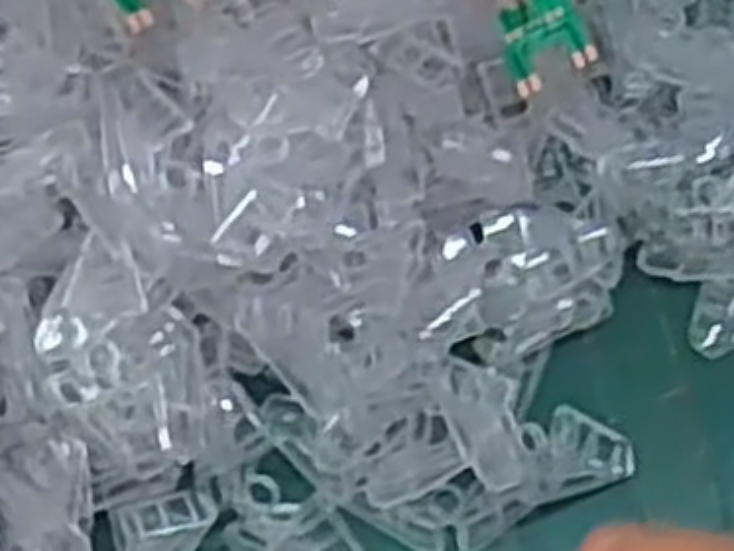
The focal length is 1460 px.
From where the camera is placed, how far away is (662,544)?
278mm

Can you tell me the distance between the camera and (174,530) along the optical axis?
1.310 ft

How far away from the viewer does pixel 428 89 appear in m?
0.422

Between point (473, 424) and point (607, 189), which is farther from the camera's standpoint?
point (607, 189)

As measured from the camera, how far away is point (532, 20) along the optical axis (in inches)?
17.06

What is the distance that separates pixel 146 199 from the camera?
38.7 cm

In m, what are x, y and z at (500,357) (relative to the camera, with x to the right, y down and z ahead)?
(0.039, 0.024, 0.434)

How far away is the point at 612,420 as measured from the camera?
42.9cm

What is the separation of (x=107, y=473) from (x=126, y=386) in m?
0.024

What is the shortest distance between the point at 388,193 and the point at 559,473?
0.093 m

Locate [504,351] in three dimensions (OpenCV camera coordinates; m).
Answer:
(0.041, 0.023, 0.434)

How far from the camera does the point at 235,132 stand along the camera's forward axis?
393 millimetres

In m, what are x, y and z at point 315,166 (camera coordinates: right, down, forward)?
(-0.014, -0.029, 0.395)

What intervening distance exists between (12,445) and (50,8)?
11.8 cm

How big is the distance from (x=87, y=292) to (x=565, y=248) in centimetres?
14.2

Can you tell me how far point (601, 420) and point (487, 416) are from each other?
43mm

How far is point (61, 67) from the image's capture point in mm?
399

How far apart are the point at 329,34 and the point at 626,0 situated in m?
0.118

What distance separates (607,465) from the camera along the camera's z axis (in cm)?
42.1
